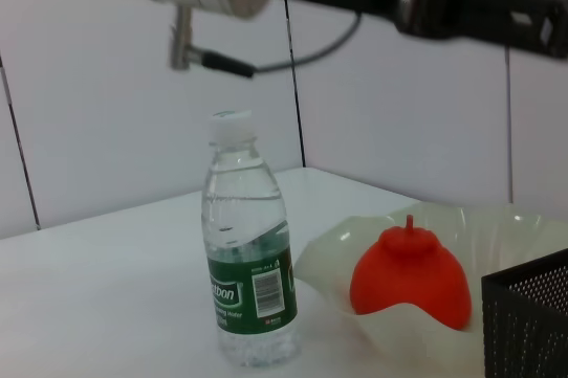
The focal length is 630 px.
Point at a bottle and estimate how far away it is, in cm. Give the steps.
Position in the image: (248, 258)
Edges: (229, 114), (264, 364)
Apparent size = √((264 − 229)² + (364 − 114)²) = 252 px
Physical size ≈ 17.6 cm
Depth = focal length × physical size ÷ apparent size = 630 × 17.6 ÷ 252 = 44.0 cm
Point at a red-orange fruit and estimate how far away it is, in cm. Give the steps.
Position in the image: (407, 275)
Edges: (359, 260), (465, 277)
Apparent size = √((465 − 359)² + (277 − 260)²) = 107 px
Physical size ≈ 7.7 cm
Depth = focal length × physical size ÷ apparent size = 630 × 7.7 ÷ 107 = 45.3 cm
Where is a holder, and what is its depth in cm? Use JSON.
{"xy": [546, 336], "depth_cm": 26.4}
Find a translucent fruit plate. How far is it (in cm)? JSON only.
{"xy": [499, 236], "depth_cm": 53.3}
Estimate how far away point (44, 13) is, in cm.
78.7
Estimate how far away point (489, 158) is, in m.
0.671
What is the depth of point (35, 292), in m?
0.623
